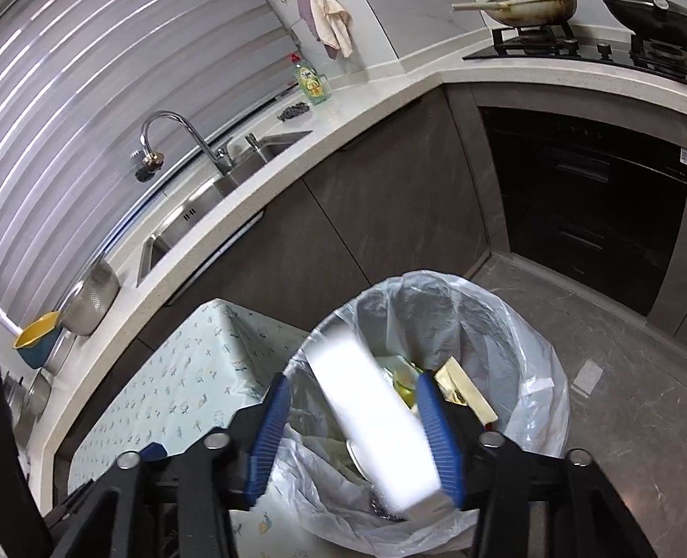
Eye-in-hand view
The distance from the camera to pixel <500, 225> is 1031 mm.
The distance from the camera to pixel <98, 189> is 857 mm.
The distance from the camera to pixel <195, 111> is 963 mm.
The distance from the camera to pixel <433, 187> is 873 mm.
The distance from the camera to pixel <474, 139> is 826 mm.
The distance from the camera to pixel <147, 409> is 407 mm.
